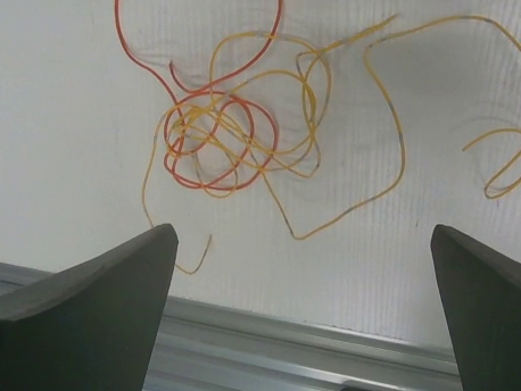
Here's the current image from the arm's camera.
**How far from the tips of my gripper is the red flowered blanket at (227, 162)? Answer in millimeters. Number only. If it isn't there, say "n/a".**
n/a

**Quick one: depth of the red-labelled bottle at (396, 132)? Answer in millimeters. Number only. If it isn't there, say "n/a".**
n/a

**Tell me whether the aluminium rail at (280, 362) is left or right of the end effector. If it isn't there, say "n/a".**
left

